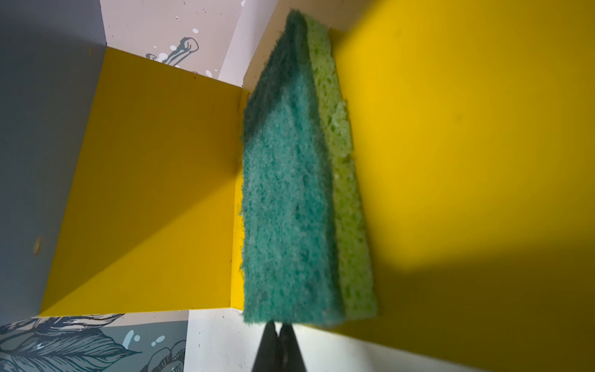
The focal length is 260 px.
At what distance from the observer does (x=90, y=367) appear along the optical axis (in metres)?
0.424

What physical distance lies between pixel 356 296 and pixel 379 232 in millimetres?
19

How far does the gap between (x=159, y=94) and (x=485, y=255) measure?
0.815 feet

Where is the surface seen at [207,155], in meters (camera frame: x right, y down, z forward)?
(-0.082, -0.026, 0.228)

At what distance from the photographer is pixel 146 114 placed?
0.691 ft

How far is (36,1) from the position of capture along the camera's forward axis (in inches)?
4.24

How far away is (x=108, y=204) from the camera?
17.9cm

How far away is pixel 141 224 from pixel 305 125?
160 mm

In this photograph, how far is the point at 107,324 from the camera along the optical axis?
1.472 feet

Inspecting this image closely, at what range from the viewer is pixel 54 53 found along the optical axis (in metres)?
0.127

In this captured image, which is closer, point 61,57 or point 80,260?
point 61,57

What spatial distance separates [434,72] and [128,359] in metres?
0.613

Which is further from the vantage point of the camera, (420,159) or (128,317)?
(128,317)

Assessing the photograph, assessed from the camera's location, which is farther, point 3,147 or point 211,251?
point 211,251

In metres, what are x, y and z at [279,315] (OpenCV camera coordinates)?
(-0.007, 0.044, 0.093)

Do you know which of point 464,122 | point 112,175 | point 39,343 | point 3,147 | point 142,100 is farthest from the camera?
point 39,343

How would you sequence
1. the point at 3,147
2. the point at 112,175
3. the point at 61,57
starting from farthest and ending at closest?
1. the point at 112,175
2. the point at 61,57
3. the point at 3,147

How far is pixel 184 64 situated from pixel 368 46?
21.03 inches

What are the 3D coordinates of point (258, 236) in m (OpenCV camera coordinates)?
(-0.018, 0.022, 0.117)

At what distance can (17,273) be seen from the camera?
4.63 inches

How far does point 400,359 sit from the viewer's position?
0.082m

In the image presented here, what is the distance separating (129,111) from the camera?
20.5 centimetres

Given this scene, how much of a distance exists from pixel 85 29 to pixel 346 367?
237 millimetres
